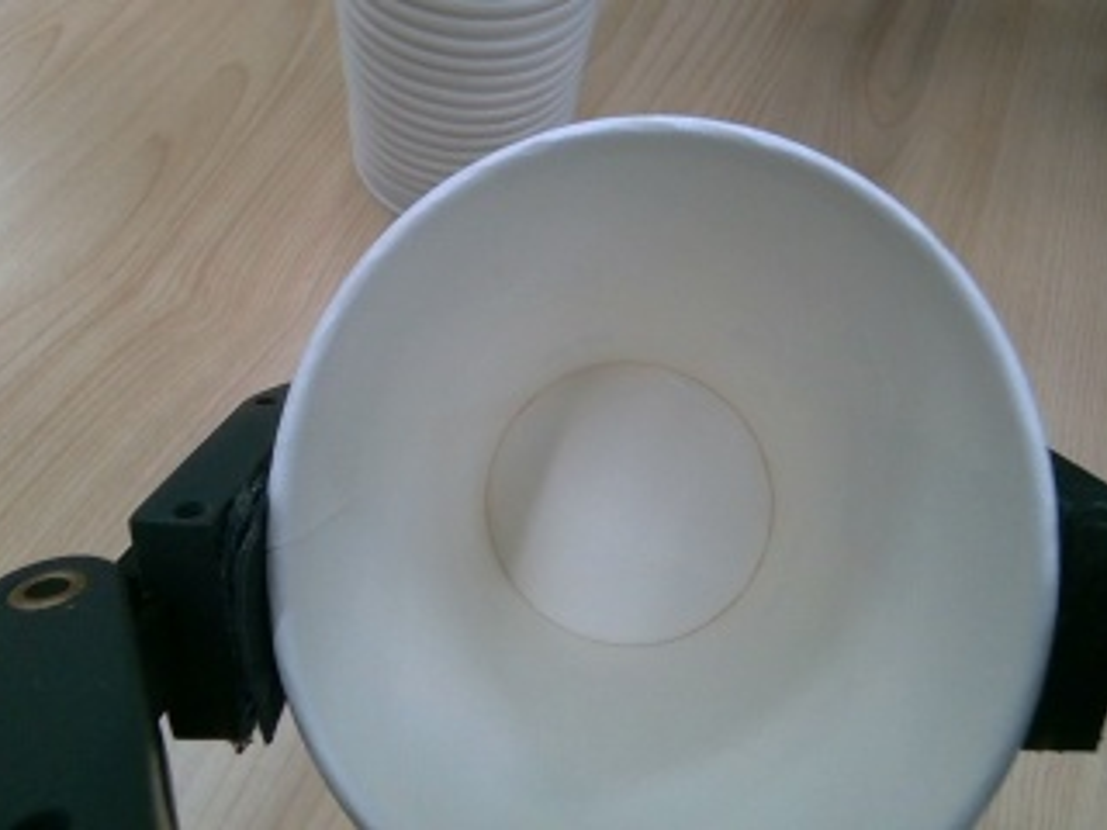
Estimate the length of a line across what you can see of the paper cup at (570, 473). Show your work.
Actual size ≈ 7.3 cm
Edges: (275, 473), (1046, 473)
Size in the image = 1046 - 275 = 771 px
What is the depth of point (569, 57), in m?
0.205
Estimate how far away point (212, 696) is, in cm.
7.2
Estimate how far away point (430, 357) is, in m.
0.088
